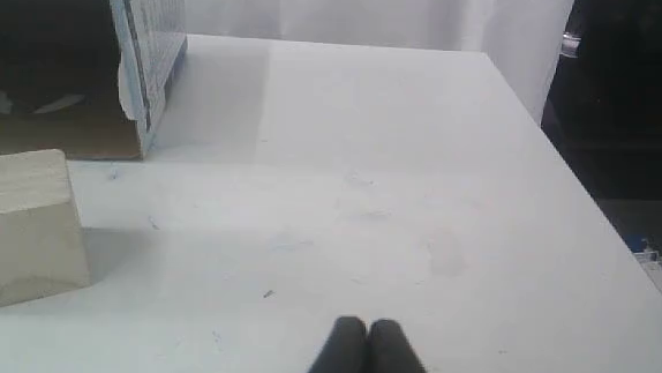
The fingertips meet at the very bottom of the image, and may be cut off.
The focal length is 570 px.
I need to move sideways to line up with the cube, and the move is 174 mm left.
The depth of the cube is 307 mm.
